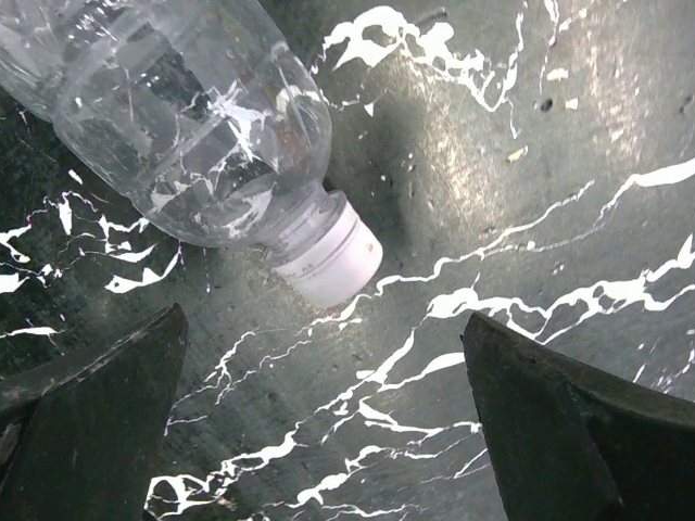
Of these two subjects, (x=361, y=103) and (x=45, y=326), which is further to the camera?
(x=45, y=326)

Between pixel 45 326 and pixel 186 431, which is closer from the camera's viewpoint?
pixel 45 326

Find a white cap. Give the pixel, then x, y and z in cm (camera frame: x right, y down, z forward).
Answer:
(337, 262), at (-0.3, 0.0, 13.7)

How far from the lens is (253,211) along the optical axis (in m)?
0.12

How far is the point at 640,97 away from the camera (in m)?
0.17

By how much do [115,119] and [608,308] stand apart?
0.20m

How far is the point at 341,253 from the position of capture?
137 millimetres

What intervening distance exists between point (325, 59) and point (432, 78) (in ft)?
0.12

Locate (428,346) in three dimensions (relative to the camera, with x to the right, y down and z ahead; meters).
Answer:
(0.035, 0.037, 0.203)

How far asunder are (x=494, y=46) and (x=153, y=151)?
11.7 cm

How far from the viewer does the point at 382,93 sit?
0.16 meters

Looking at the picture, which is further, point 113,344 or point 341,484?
point 341,484

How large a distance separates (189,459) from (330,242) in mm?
151

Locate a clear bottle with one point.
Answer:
(192,121)

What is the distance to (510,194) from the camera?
0.588 feet

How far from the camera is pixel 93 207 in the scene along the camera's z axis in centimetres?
17.2

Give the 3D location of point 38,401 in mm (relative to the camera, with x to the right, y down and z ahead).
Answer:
(-52, 24, 76)

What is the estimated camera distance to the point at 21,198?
168mm

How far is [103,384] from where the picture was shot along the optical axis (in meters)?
0.10
